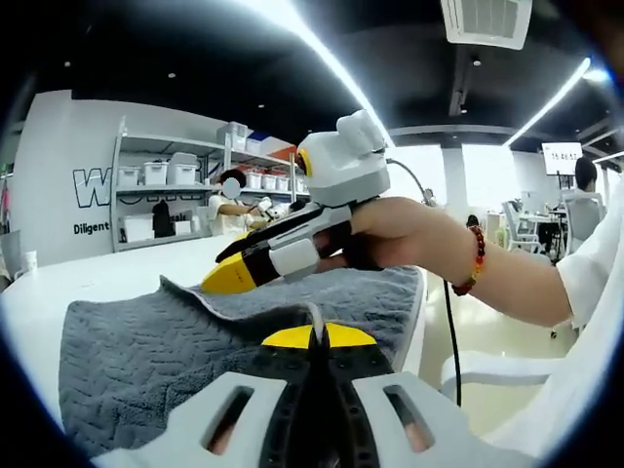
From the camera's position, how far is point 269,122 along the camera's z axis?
342.0 cm

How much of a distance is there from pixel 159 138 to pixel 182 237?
117.3cm

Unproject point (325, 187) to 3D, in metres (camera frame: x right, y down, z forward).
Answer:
(0.007, -0.035, 0.156)

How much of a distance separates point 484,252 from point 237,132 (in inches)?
122.68

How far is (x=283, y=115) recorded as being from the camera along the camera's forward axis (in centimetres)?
326.3

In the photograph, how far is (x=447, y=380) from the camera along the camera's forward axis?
0.618 feet

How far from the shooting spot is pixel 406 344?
14.9cm

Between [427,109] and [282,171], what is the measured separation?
10.764 feet

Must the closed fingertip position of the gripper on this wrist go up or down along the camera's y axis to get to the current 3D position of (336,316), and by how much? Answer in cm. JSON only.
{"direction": "down", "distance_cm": 3.9}

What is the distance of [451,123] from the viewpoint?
136.73 inches

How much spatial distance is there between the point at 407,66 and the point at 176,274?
3.333 m

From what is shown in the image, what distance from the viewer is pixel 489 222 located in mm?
3435

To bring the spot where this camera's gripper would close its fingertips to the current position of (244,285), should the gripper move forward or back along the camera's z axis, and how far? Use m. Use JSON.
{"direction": "forward", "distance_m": 0.021}

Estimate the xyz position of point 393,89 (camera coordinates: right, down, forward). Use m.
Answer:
(1.303, -2.415, 2.652)

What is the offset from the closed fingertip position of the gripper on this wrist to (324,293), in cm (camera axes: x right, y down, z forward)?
(1.5, 3.3, 15.3)

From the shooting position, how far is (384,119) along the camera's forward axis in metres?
3.766

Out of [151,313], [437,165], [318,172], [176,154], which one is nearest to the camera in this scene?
[318,172]

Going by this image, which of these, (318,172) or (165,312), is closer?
(318,172)

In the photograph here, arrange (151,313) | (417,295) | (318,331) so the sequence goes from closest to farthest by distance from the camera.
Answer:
(318,331) → (151,313) → (417,295)

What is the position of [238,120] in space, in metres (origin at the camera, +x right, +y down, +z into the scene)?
(-1.362, -2.002, 3.077)

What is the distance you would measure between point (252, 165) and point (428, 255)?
3.708 metres

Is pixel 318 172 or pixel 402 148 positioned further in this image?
pixel 402 148

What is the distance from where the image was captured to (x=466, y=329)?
1.283 metres

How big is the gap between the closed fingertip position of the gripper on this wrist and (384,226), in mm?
89

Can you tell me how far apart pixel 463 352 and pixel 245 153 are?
3.118 metres

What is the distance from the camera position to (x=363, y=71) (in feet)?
7.359

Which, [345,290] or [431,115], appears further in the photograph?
[431,115]
